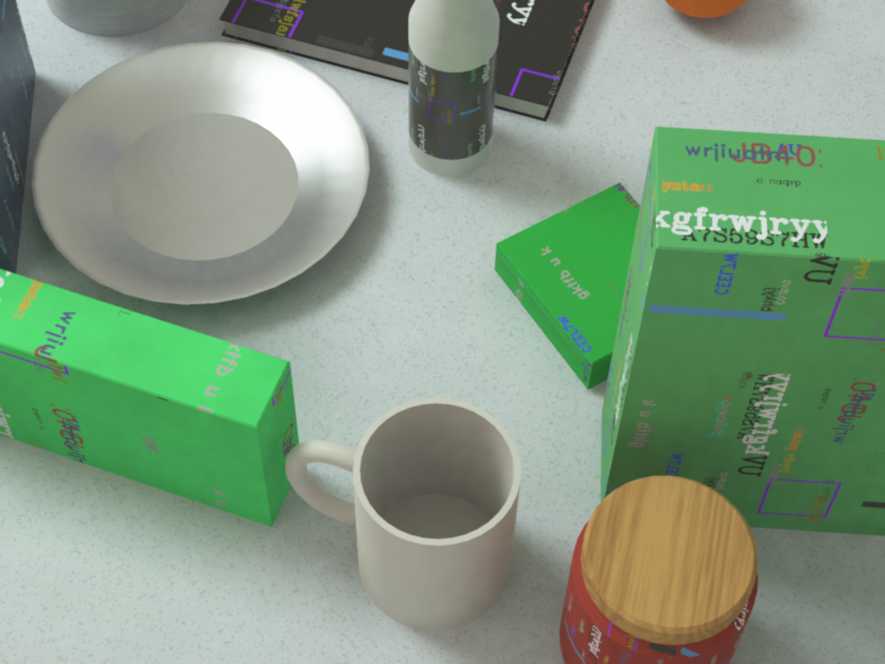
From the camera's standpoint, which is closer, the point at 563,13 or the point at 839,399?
the point at 839,399

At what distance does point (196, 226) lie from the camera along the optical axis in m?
0.900

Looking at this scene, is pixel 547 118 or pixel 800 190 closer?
pixel 800 190

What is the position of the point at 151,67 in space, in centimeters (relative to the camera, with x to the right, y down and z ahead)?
(-16.5, -15.0, 94.5)

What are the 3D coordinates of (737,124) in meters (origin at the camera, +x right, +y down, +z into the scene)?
(0.168, -0.118, 0.952)

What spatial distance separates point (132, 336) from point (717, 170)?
0.275 meters

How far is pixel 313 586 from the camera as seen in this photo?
2.589 feet

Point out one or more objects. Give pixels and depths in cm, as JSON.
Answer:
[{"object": "jar", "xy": [659, 578], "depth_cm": 68.7}]

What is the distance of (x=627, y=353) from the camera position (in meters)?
0.721

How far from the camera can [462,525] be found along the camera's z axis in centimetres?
80.4

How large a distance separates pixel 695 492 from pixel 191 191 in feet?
1.150

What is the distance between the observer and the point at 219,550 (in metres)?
0.799

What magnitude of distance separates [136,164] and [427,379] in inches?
8.32

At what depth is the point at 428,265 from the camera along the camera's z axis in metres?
0.894

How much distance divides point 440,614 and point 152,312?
0.234 metres

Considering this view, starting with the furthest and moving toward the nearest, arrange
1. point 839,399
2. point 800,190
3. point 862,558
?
point 862,558 > point 839,399 > point 800,190

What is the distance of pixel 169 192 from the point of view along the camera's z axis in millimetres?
913

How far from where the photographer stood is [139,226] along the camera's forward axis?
900 millimetres
